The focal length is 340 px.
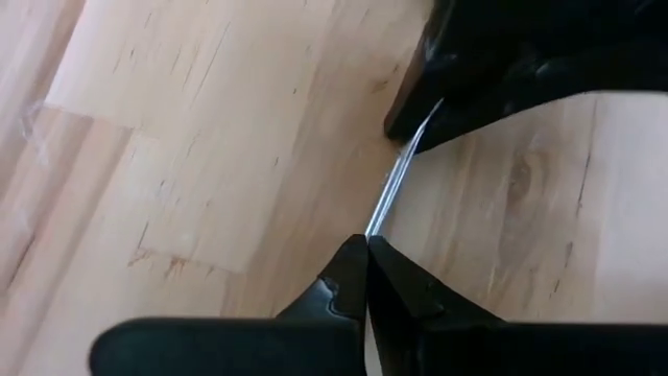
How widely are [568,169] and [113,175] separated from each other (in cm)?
17.8

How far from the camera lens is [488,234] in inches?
5.20

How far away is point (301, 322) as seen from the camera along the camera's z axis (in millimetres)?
34

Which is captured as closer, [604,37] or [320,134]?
[604,37]

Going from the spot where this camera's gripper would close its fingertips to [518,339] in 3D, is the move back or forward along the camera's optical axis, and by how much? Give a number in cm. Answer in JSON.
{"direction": "back", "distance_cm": 7.5}

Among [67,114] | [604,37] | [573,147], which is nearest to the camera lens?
[604,37]

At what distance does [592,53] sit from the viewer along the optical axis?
8.8 centimetres

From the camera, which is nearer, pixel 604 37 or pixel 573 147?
pixel 604 37

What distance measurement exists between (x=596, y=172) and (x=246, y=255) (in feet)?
0.487

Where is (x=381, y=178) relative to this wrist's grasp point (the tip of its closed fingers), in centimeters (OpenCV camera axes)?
(0.7, -2.3, 2.0)

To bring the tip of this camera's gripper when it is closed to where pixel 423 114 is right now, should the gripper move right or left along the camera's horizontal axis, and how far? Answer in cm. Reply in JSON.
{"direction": "right", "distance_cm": 2.2}

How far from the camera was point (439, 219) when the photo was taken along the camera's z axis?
0.130 meters

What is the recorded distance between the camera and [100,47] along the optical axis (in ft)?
0.400

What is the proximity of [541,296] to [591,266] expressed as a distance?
2.6 centimetres

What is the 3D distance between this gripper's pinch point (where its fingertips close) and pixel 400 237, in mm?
23

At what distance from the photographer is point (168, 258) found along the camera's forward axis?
0.115 m

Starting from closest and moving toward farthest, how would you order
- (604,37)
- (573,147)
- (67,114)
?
(604,37)
(67,114)
(573,147)

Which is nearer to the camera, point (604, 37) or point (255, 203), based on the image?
point (604, 37)

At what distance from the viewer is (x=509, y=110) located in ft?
0.371

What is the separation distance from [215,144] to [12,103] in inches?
2.74

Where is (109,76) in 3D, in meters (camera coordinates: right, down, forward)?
(-0.082, -0.041, 0.121)

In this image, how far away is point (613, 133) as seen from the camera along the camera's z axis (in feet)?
0.480

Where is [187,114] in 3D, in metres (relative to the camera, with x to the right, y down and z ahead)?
(-0.054, -0.028, 0.123)

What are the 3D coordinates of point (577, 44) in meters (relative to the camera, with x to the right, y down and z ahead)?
(0.064, -0.038, 0.088)

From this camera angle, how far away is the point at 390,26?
13.8cm

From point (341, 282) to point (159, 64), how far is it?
10.8cm

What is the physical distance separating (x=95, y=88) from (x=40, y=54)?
0.022 metres
